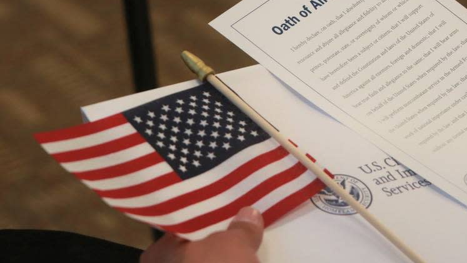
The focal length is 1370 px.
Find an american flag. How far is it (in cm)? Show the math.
Position in the image: (182, 163)
Edges: (35, 138), (321, 185)
Size in the image = sqrt((321 - 35)^2 + (185 - 138)^2) = 290 px
True size ≈ 17.8 cm
Distance from the camera = focal length * true size / size in the image = 1370 * 17.8 / 290 = 84.1 cm
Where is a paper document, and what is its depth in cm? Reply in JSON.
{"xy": [398, 69], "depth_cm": 89.8}
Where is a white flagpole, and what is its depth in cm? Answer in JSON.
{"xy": [320, 172], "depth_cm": 83.9}
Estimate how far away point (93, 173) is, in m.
0.811
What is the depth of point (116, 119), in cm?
85.4
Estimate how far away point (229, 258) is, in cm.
77.3
